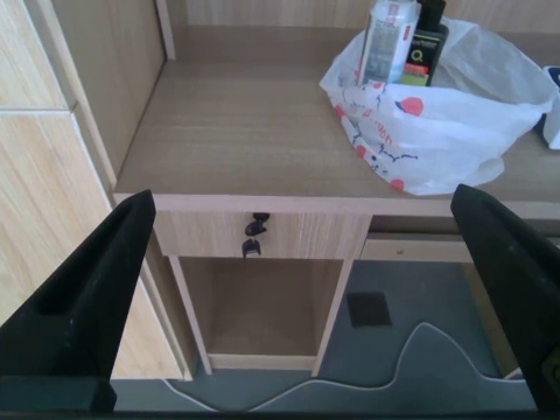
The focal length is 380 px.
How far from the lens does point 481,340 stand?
43.12 inches

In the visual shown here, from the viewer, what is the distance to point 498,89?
0.564 m

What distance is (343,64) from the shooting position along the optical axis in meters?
0.561

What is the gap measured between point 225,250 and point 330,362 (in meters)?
0.634

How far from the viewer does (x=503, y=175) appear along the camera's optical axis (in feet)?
1.647

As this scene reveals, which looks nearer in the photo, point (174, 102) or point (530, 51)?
point (174, 102)

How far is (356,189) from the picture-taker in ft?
1.548

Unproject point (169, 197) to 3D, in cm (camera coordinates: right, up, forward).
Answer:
(-13.2, 1.4, 45.6)

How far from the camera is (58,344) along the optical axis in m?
0.071

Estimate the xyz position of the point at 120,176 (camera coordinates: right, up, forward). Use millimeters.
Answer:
(-197, 41, 470)

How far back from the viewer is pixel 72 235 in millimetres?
514

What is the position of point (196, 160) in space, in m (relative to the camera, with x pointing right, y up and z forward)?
(-0.107, 0.063, 0.493)

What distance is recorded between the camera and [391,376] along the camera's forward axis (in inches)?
40.28

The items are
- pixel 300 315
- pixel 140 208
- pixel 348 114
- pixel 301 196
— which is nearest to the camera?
pixel 140 208

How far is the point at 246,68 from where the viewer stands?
2.139 feet

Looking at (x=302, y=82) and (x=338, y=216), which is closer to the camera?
(x=338, y=216)

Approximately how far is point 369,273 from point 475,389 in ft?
1.335

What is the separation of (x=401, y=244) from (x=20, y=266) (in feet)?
1.892

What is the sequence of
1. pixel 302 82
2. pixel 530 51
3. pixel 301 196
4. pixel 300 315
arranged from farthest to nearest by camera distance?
1. pixel 300 315
2. pixel 530 51
3. pixel 302 82
4. pixel 301 196

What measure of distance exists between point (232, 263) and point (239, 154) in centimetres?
60.4

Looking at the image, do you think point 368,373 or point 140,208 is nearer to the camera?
point 140,208

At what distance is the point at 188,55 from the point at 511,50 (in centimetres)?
50.2

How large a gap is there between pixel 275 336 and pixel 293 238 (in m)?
0.495
